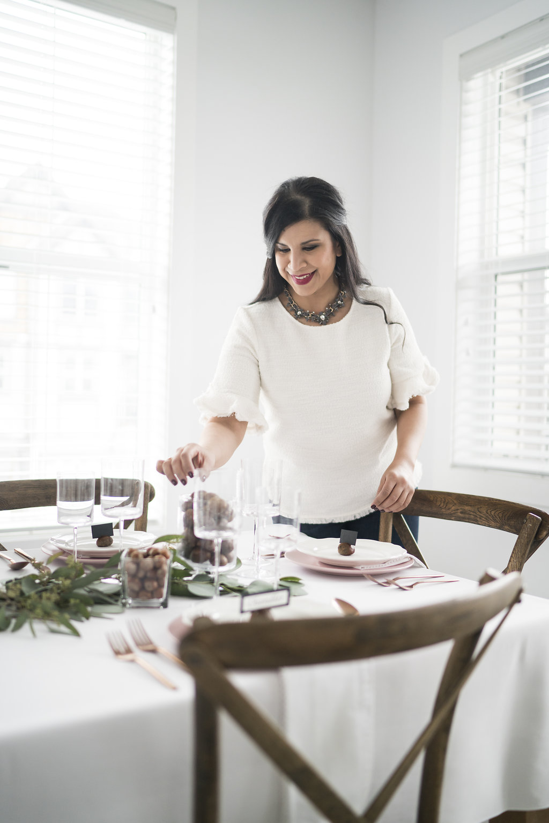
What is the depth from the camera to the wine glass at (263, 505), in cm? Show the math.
Opposite edges: (257, 463), (257, 576)
True span across the view ≈ 19.4 cm
Apparent span = 576 − 463 = 113 px
Focal length ≈ 630 px
Depth = focal length × true span / apparent span = 630 × 19.4 / 113 = 108.2 cm
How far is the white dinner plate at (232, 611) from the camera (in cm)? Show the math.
Opposite edges: (180, 611), (335, 607)
True span across the view ≈ 21.1 cm
Apparent span = √((335 − 180)² + (611 − 607)²) = 155 px
Depth = focal length × true span / apparent span = 630 × 21.1 / 155 = 85.8 cm
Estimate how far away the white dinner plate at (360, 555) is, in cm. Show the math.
Opposite edges: (297, 550), (407, 553)
True span across the view ≈ 22.0 cm
Apparent span = √((407 − 297)² + (553 − 550)²) = 110 px
Depth = focal length × true span / apparent span = 630 × 22.0 / 110 = 126.0 cm
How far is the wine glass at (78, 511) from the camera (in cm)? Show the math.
Opposite edges: (76, 472), (76, 561)
True span across the view ≈ 15.5 cm
Apparent span = 561 − 472 = 89 px
Depth = focal length × true span / apparent span = 630 × 15.5 / 89 = 109.7 cm
